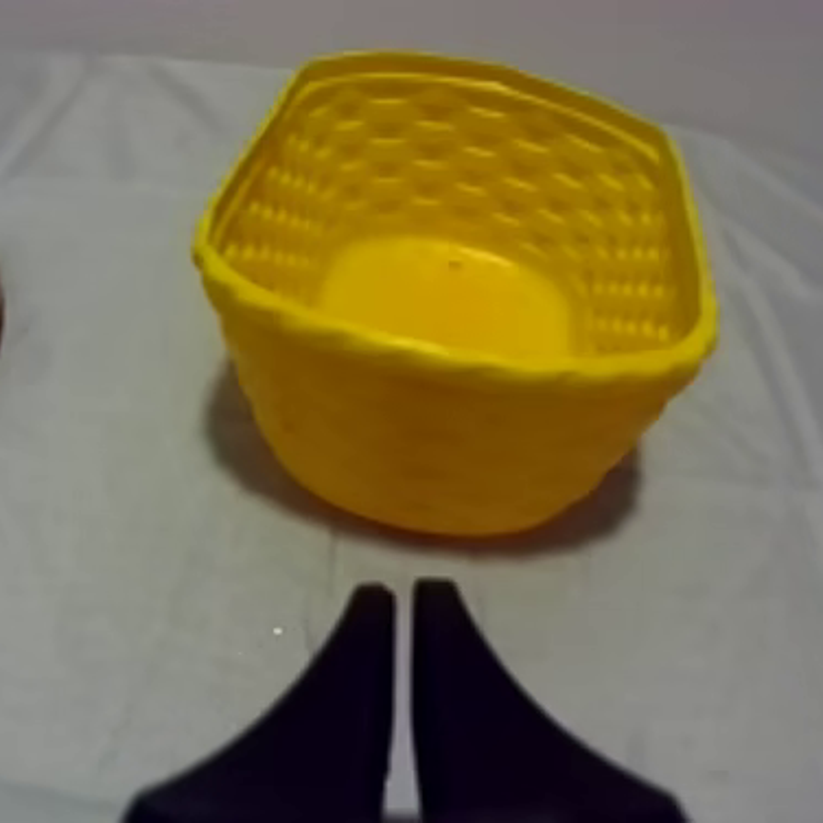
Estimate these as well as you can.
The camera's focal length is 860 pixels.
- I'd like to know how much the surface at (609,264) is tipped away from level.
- Around 76 degrees.
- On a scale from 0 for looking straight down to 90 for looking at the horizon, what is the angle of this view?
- Around 44 degrees.
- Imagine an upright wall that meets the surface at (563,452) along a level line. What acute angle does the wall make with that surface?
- Around 7 degrees.
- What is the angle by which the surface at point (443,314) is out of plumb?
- Around 89 degrees.
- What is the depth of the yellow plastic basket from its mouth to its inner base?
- Around 103 mm.
